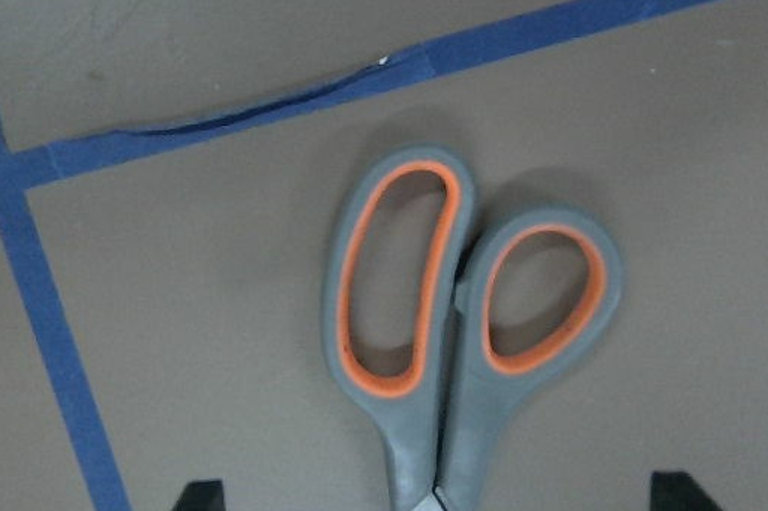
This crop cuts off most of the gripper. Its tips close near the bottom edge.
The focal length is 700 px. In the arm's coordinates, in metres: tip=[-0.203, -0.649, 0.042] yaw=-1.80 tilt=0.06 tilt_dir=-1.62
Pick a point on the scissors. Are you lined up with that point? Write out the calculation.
Scissors: pixel (435, 465)
Going straight down, the gripper lands at: (419, 442)
Gap right in the picture ≈ 0.005 m
Gap up in the picture ≈ -0.009 m
Picture right, in the arm's axes = (cos(yaw), sin(yaw)) = (cos(-1.80), sin(-1.80)) = (-0.227, -0.974)
Picture up, in the arm's axes = (-sin(yaw), cos(yaw)) = (0.974, -0.227)
Move = gap right * picture right + gap up * picture up = 0.005 * (-0.227, -0.974) + (-0.009) * (0.974, -0.227) = (-0.010, -0.003) m
New position = tip + move = (-0.203, -0.649) + (-0.010, -0.003) = (-0.213, -0.652) m
Length of the move = sqrt((-0.010)^2 + (-0.003)^2) = 0.010 m
Lined up (within 0.02 m)? 0.010 < 0.02, so yes
